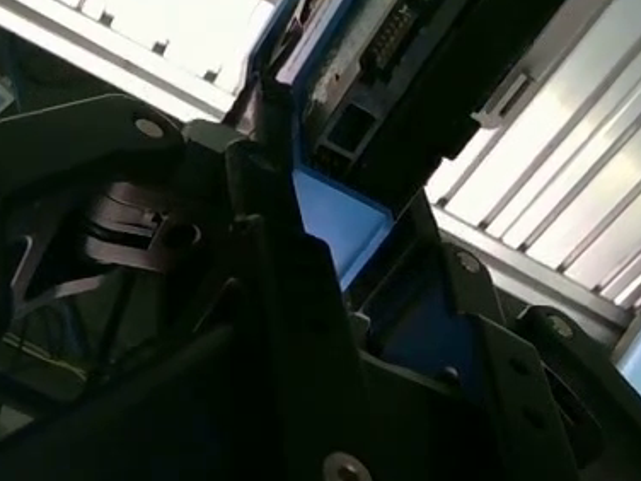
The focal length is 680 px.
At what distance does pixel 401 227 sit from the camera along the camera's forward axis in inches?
5.44

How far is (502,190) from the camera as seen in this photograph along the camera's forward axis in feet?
1.706

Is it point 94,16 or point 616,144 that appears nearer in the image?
point 94,16

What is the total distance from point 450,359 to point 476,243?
452mm

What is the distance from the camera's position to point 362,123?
123 mm

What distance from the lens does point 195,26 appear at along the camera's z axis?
446mm

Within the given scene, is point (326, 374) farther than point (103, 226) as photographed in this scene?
No

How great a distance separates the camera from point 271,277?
86 millimetres

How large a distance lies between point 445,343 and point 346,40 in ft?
0.206

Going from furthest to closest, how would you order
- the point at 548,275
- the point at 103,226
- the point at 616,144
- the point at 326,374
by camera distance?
the point at 548,275 > the point at 616,144 > the point at 103,226 > the point at 326,374

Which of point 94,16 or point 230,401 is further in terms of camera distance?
point 94,16

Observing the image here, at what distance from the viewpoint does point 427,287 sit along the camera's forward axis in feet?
0.406

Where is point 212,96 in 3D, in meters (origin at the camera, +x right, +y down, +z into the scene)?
(-0.077, -0.103, 0.474)

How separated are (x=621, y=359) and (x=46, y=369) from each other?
136.3cm

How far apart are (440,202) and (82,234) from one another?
1.460 feet

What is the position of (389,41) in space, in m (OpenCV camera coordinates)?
(0.012, -0.036, 0.120)

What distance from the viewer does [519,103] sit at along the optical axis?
0.448 meters

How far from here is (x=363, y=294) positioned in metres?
0.138

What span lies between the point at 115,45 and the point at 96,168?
39.2cm

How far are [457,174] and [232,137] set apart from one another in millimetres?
406

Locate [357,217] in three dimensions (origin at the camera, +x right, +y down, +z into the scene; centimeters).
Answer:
(0.7, -0.4, 12.4)

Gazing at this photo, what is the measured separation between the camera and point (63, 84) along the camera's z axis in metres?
1.308

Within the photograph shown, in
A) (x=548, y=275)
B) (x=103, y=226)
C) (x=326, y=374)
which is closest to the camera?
(x=326, y=374)
